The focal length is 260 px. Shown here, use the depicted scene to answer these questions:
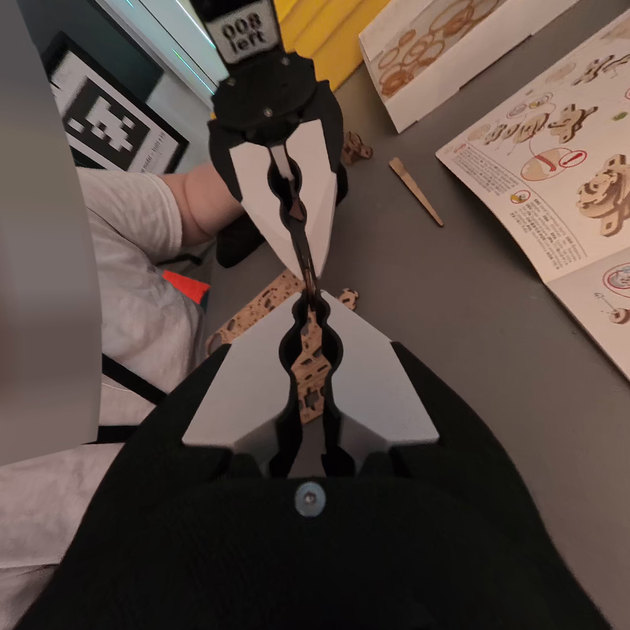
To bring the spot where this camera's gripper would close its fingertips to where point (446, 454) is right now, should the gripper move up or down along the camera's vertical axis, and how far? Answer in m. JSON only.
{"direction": "down", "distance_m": 0.046}

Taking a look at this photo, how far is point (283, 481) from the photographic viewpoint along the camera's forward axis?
0.053 m

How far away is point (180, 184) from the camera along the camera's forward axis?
1.311 ft

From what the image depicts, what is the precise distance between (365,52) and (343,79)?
5.7 cm

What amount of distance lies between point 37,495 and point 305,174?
0.308 metres

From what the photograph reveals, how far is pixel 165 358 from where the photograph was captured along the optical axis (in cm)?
31.3

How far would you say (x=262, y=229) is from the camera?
16.4 centimetres

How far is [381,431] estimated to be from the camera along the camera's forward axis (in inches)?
2.60

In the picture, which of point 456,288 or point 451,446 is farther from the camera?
point 456,288

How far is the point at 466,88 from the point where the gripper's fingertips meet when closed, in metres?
0.241

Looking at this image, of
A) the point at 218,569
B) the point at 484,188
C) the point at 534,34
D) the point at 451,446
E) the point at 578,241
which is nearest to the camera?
the point at 218,569

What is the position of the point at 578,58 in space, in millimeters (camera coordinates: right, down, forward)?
(171, -167, 172)

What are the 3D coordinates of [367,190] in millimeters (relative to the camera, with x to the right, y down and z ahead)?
(53, -124, 263)

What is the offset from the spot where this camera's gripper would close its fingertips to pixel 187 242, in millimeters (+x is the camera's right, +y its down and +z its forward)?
(-201, -102, 267)

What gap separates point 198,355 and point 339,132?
0.313m

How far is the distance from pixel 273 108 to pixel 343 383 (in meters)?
0.185

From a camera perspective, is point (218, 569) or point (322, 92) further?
point (322, 92)

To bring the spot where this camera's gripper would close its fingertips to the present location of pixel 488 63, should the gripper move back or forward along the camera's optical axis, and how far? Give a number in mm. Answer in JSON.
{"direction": "forward", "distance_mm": 67}

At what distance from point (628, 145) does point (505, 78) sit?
134 millimetres

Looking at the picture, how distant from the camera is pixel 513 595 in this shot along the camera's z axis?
3.9cm

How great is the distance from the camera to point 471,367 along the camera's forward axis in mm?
149

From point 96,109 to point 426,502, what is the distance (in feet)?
3.283

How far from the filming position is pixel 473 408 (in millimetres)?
141

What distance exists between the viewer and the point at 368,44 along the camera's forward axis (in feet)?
1.112

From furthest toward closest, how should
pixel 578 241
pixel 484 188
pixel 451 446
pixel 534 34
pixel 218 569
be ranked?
1. pixel 534 34
2. pixel 484 188
3. pixel 578 241
4. pixel 451 446
5. pixel 218 569

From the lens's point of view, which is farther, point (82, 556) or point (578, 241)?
point (578, 241)

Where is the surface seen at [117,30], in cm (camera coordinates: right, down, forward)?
(-71.4, -102.7, 95.5)
